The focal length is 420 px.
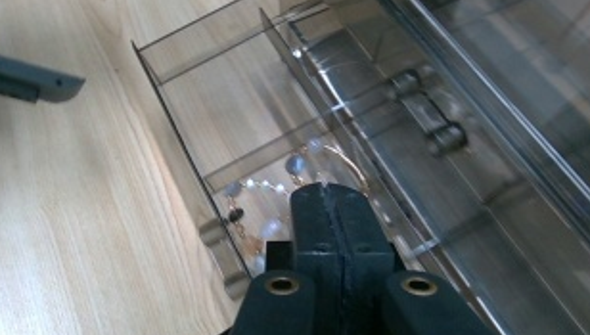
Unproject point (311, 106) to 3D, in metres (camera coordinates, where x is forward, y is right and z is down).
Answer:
(0.254, 0.010, -0.037)

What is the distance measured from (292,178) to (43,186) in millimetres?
141

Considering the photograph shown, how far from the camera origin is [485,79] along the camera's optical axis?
0.420 ft

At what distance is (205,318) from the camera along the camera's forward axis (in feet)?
0.650

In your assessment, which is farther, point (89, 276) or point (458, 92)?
point (89, 276)

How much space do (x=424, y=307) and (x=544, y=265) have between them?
0.278 feet

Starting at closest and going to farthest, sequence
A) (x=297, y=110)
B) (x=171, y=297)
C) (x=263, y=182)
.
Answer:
(x=171, y=297) → (x=263, y=182) → (x=297, y=110)

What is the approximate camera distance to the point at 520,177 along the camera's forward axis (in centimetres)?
12.1

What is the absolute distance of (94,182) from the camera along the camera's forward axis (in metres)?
0.233

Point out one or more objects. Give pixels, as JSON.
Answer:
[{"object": "pulled-out clear drawer", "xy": [200, 106]}]

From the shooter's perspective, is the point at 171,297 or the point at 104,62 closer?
the point at 171,297

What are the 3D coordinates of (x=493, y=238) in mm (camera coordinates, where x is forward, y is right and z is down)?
(145, 69, 25)

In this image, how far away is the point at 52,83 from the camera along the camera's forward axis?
19.0 cm

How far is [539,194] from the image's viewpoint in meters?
0.116

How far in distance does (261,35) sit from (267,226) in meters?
0.134

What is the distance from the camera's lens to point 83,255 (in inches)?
8.39

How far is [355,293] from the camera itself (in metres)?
0.077

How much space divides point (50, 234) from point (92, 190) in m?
0.032
